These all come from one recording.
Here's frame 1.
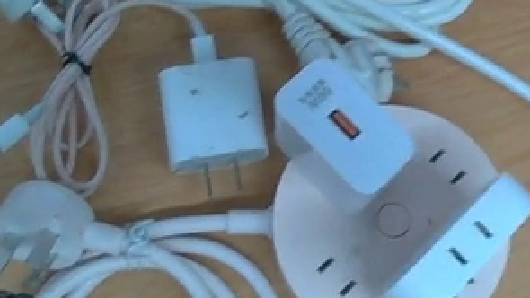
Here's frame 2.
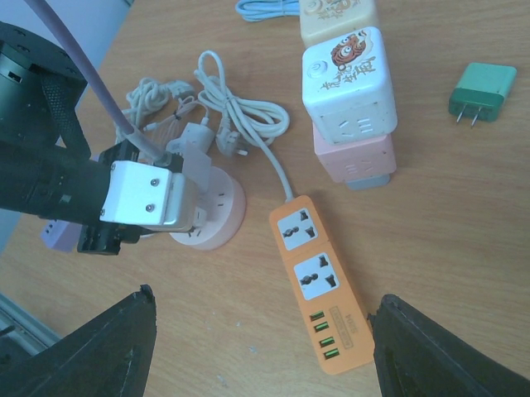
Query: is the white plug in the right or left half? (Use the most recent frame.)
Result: right
